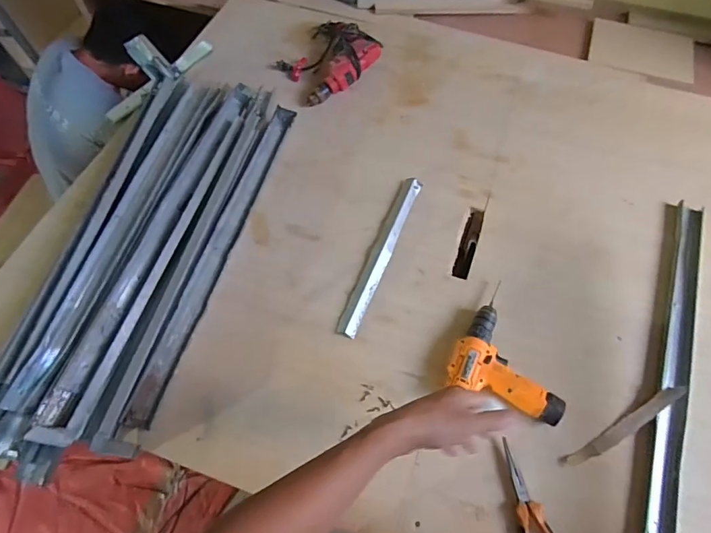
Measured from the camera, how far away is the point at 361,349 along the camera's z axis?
843mm

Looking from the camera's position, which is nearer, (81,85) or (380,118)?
(380,118)

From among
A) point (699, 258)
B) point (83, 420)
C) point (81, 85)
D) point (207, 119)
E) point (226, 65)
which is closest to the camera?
point (83, 420)

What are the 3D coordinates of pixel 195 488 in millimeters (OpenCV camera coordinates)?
(-499, 695, 1436)

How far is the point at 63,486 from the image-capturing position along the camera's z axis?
1.427 meters

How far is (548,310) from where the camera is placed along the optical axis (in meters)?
0.853

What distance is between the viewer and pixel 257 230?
3.180 ft

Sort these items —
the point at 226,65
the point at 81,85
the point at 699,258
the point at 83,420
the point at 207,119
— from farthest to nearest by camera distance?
the point at 81,85, the point at 226,65, the point at 207,119, the point at 699,258, the point at 83,420

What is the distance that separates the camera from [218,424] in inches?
31.13

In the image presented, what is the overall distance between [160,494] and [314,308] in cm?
97.6

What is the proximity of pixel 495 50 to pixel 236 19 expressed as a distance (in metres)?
0.727

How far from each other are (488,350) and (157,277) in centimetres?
62.1

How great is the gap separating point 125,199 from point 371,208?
1.648 feet

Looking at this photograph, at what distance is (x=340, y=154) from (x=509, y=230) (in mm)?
424

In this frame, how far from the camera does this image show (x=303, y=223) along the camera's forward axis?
983mm

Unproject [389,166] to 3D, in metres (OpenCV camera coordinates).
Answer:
(0.079, -0.231, 1.025)

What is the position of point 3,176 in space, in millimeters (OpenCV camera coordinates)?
(-1531, -395, 2028)

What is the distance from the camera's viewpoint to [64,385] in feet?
2.540

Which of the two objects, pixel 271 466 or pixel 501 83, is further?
pixel 501 83

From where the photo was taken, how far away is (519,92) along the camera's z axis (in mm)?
1097

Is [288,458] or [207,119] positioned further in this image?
[207,119]

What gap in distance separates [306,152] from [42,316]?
0.607 meters

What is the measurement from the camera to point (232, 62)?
3.857 ft
